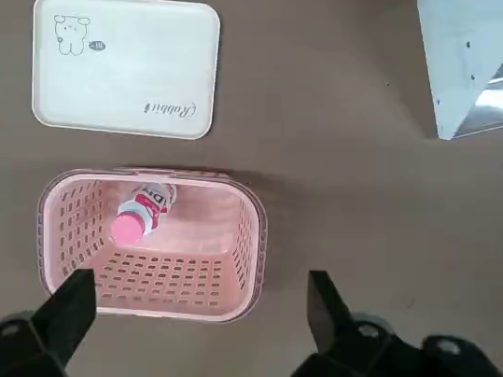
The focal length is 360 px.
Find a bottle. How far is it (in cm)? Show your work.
Pixel: (151, 200)
Edges: (129, 200), (156, 226)
Span in the image = sqrt((156 - 129)^2 + (226 - 200)^2) = 37 px
Physical span: about 5.1 cm
Depth = focal length * physical span / span in the image = 360 * 5.1 / 37 = 49.6 cm
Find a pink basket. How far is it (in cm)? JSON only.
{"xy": [197, 269], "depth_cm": 61.7}
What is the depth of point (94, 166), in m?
0.635
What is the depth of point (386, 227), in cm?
63.6
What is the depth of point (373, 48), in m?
0.593
